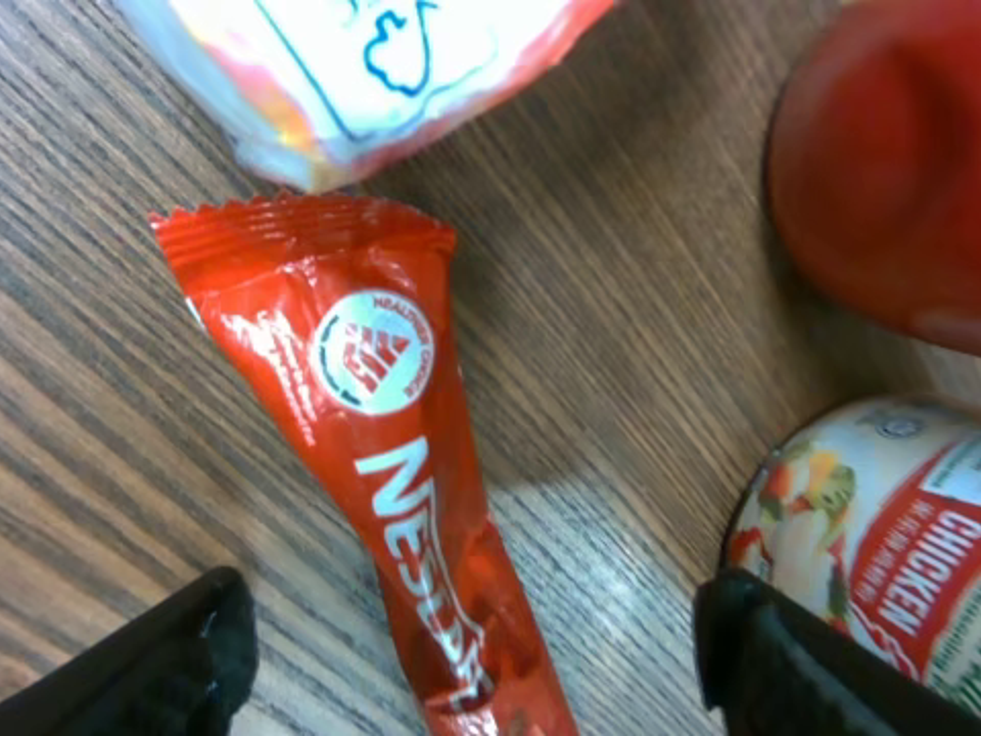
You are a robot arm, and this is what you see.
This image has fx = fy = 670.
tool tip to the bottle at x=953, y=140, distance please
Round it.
About 8 cm.
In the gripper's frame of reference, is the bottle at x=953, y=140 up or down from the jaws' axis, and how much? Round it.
Up: 6 cm.
